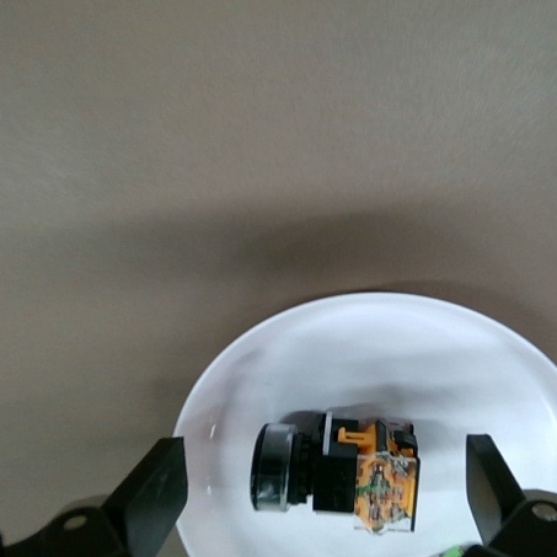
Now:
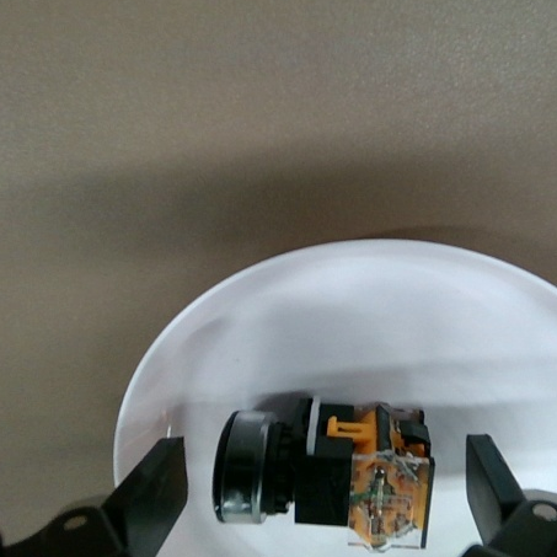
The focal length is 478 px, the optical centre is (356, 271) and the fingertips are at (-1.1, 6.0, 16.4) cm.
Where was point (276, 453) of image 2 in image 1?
[298, 455]
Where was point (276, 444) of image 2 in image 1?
[298, 449]
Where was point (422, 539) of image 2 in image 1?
[411, 523]
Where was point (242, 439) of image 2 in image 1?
[272, 445]
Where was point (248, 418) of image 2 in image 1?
[277, 429]
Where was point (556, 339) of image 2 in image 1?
[514, 369]
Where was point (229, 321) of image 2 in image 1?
[261, 353]
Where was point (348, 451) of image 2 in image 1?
[354, 453]
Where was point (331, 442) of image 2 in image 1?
[341, 446]
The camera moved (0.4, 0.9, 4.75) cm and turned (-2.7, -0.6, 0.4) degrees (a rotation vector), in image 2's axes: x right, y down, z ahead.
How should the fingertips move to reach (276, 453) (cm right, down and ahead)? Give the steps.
Same point in image 1: (298, 455)
Lens distortion: small
Without the rotation = (298, 455) rotated by (2.7, 0.6, -0.4) degrees = (305, 430)
Disparity in x = 305 - 276 = 29 px
Pixels from centre = 305 - 356 = -51 px
Depth = (focal length * move right - pixels from centre * move ahead) / disparity = (478 * 0.4 - (-51) * 4.75) / 29 = (191.2 - (-242.25)) / 29 = 433.45 / 29 = 14.9 cm
Right of the camera = (x - centre x) * depth / focal length = (276 - 356) * 14.9 / 478 = -2.5 cm
Down from the camera = (y - centre y) * depth / focal length = (453 - 271) * 14.9 / 478 = 5.7 cm
From the fingertips = (right, down, depth) - fingertips = (-2.5, 5.7, 14.9) - (-1.1, 6.0, 16.4) = (-1.4, -0.3, -1.5) cm
Would the fingertips close on that exact spot? yes
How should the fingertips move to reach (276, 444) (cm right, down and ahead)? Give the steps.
Same point in image 1: (298, 449)
Lens distortion: small
Without the rotation = (298, 449) rotated by (2.7, 0.6, -0.4) degrees = (305, 424)
Disparity in x = 305 - 276 = 29 px
Pixels from centre = 305 - 356 = -51 px
Depth = (focal length * move right - pixels from centre * move ahead) / disparity = (478 * 0.4 - (-51) * 4.75) / 29 = (191.2 - (-242.25)) / 29 = 433.45 / 29 = 14.9 cm
Right of the camera = (x - centre x) * depth / focal length = (276 - 356) * 14.9 / 478 = -2.5 cm
Down from the camera = (y - centre y) * depth / focal length = (444 - 271) * 14.9 / 478 = 5.4 cm
From the fingertips = (right, down, depth) - fingertips = (-2.5, 5.4, 14.9) - (-1.1, 6.0, 16.4) = (-1.4, -0.6, -1.5) cm
Would the fingertips close on that exact spot? yes
